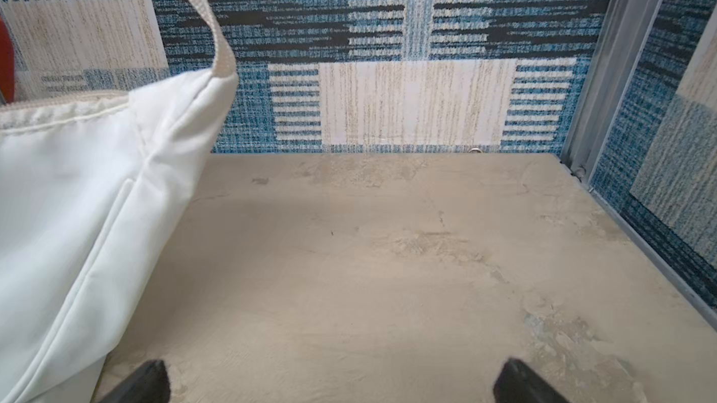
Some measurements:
<question>how much further does the gripper need to advance to be level with the white bag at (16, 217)</question>
<answer>6.2 cm</answer>
<question>Which way to the white bag from the tool tip, left or right?</question>
<answer>left</answer>
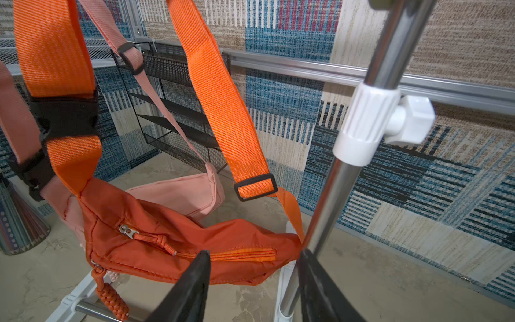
<question>how much further does the gripper need to advance to be level with the orange bag at (143, 240)</question>
<answer>9.6 cm</answer>
<question>Which way to the orange bag at (143, 240) from the tool tip, left or right?</question>
<answer>left</answer>
